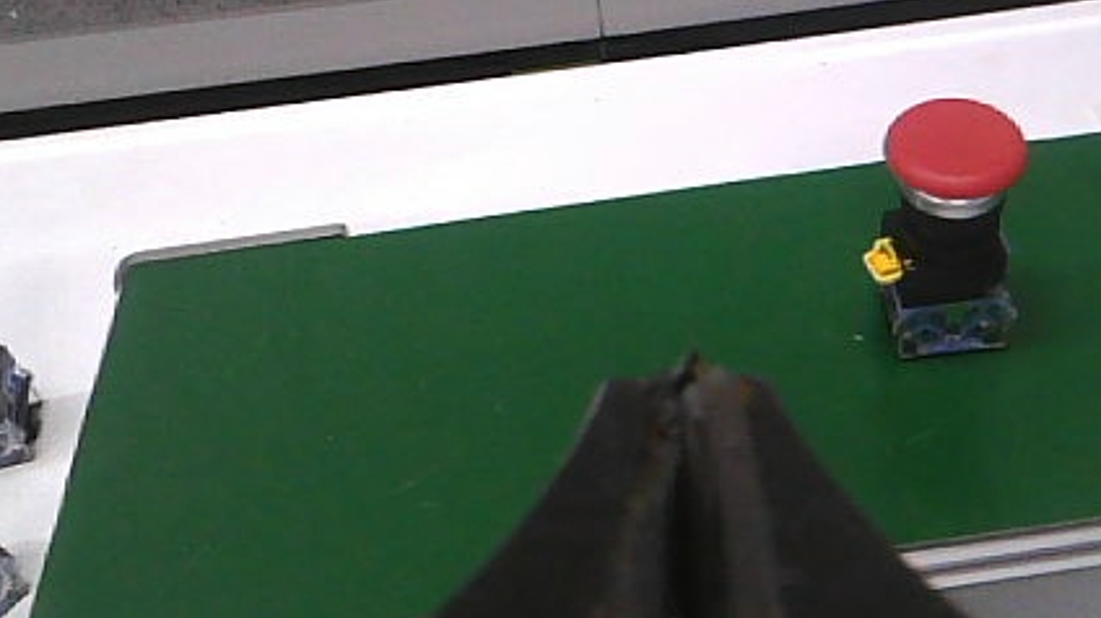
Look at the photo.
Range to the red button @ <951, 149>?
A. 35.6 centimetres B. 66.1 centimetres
A.
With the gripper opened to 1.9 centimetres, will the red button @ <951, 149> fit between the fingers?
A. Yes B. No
B.
